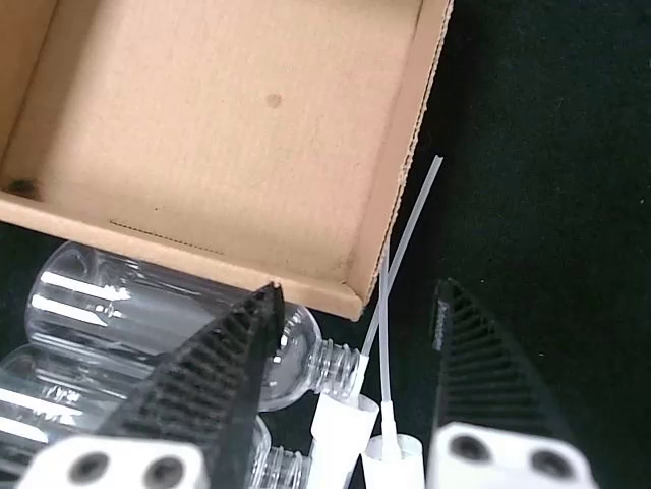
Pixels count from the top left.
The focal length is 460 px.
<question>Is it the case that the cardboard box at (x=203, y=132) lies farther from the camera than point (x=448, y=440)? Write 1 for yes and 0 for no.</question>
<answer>1</answer>
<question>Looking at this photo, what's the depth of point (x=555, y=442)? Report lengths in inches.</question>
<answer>3.1 in</answer>
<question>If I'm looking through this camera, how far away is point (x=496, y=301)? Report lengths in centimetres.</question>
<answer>19.2 cm</answer>
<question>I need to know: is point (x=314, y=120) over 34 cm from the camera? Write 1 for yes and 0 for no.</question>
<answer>0</answer>
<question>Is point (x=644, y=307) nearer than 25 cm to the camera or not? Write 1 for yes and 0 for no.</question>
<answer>1</answer>
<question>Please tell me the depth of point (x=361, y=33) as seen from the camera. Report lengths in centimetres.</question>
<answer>20.0 cm</answer>
